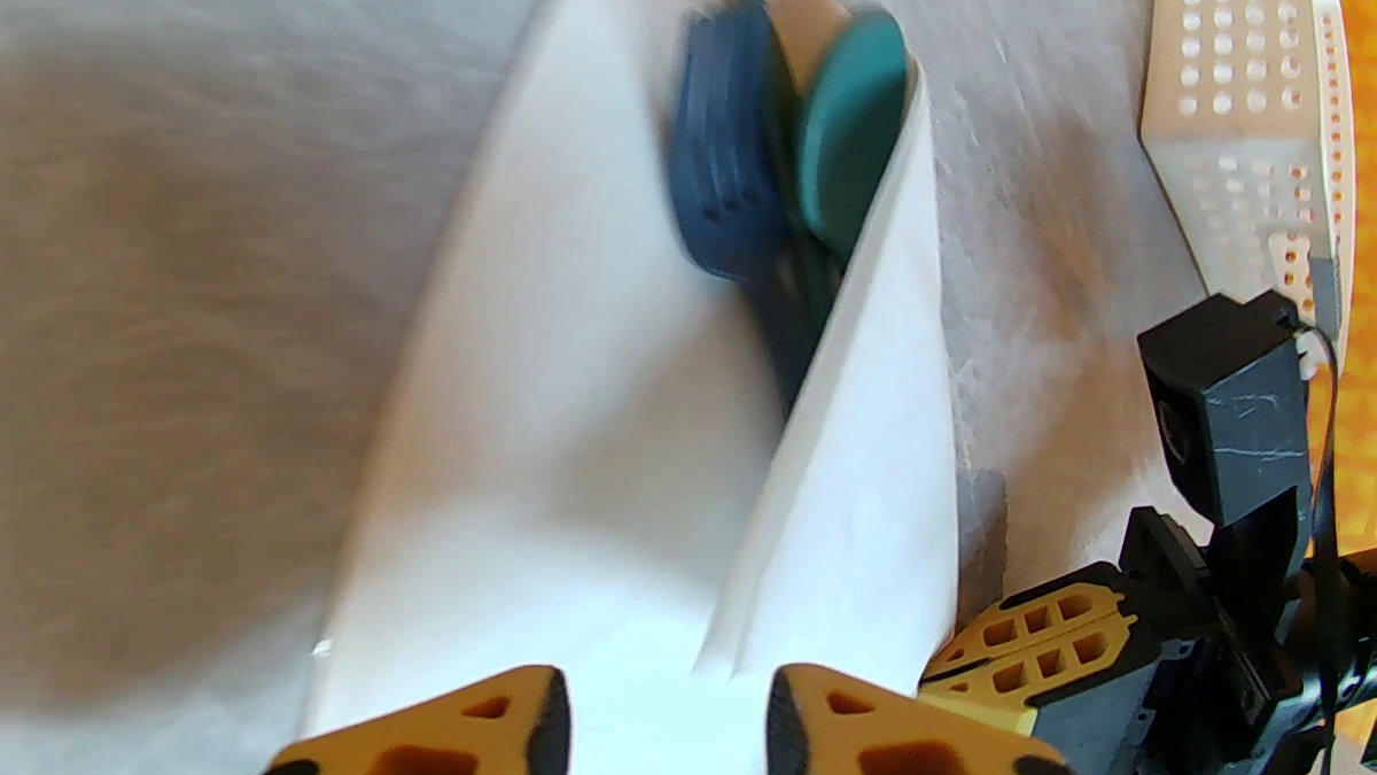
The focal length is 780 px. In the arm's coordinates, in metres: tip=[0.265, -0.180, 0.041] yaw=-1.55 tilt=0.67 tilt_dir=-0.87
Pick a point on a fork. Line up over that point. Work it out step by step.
Fork: pixel (721, 173)
Going straight down, the gripper lands at: (492, 564)
Offset right in the image ≈ 0.041 m
Offset up in the image ≈ 0.065 m
Image right, in the arm's axes = (cos(yaw), sin(yaw)) = (cos(-1.55), sin(-1.55)) = (0.021, -1.000)
Image up, in the arm's axes = (-sin(yaw), cos(yaw)) = (1.000, 0.021)
Move = offset right × image right + offset up × image up = 0.041 × (0.021, -1.000) + 0.065 × (1.000, 0.021) = (0.066, -0.040) m
Target = tip + move = (0.265, -0.180) + (0.066, -0.040) = (0.331, -0.220) m
Distance to move = √(0.066² + (-0.040)²) = 0.077 m
Lined up already (within 0.02 m)? 0.077 ≥ 0.02, so no
